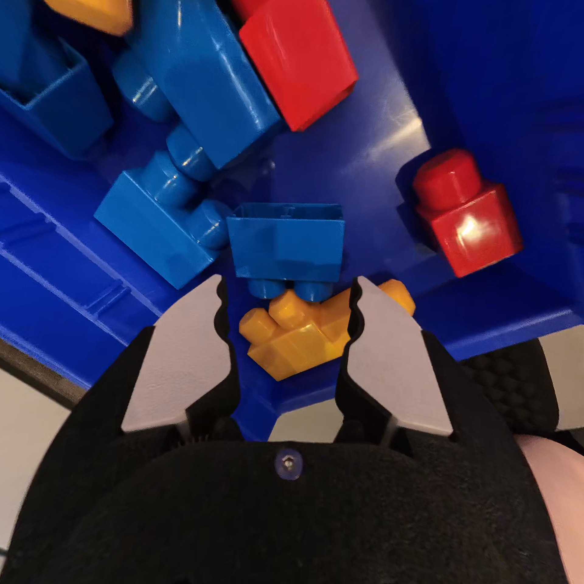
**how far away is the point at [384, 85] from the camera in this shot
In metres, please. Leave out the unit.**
0.119

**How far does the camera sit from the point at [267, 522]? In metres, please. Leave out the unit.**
0.042

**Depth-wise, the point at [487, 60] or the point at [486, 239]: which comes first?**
point at [487, 60]

